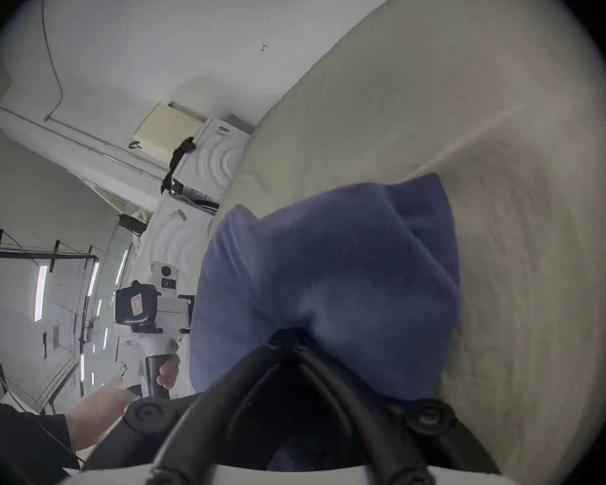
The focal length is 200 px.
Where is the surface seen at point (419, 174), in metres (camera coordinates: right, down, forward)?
(0.066, -0.038, 0.099)

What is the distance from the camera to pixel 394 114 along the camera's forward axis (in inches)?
5.21

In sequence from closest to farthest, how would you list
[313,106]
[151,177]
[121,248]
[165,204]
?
[313,106] → [165,204] → [151,177] → [121,248]

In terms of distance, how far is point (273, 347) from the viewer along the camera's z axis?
79 millimetres

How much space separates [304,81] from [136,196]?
2042mm

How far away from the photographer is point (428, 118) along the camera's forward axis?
102 mm

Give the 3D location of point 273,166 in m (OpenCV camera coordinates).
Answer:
(-0.053, -0.140, 0.352)

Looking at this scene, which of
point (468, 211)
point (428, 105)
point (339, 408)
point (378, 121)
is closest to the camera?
point (339, 408)

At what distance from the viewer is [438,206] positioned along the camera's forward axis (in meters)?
0.084

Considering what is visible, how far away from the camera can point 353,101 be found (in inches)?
7.80

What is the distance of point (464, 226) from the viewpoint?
7.1 cm

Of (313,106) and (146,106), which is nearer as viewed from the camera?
(313,106)

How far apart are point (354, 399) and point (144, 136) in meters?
1.689

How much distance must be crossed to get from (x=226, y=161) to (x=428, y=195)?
1.303 metres

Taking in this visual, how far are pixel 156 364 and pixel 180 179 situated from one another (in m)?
1.092

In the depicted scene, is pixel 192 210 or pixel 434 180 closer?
pixel 434 180

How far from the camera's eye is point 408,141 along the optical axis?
11.3cm

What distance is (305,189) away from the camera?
20.9cm

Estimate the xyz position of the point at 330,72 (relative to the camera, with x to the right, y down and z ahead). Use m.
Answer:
(0.066, -0.377, 0.345)

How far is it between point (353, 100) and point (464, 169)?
18.1 centimetres

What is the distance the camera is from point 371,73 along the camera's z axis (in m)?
0.186

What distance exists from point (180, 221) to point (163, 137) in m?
0.726

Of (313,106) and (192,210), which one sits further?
(192,210)
